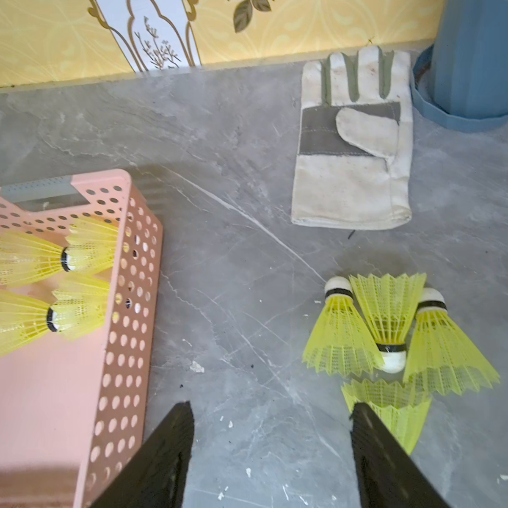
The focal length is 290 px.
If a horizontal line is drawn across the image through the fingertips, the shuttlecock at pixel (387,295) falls above it.
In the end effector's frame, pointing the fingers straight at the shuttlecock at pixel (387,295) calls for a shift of 96 mm right and 40 mm down.
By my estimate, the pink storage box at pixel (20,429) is 283 mm from the camera.
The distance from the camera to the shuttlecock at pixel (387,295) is 229 mm.
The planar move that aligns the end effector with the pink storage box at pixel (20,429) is 245 mm left and 182 mm down.
